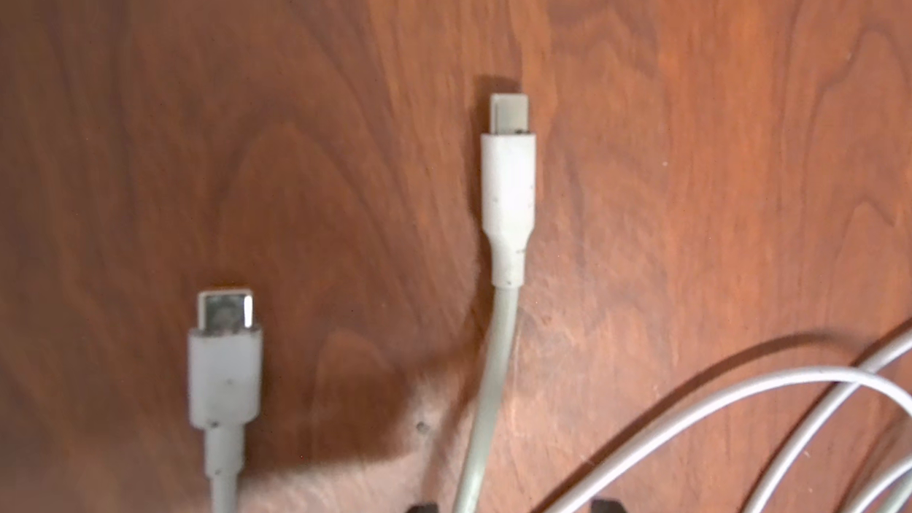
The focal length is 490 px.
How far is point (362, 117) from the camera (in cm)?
9.0
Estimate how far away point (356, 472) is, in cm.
10.7
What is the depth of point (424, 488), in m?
0.115
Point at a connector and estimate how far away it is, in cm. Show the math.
Location: (508, 147)
Endpoints: (508, 94), (508, 287)
Size in pixels = 287 - 94 = 193 px
True size: about 3.7 cm
Depth = focal length * true size / size in pixels = 490 * 3.7 / 193 = 9.4 cm
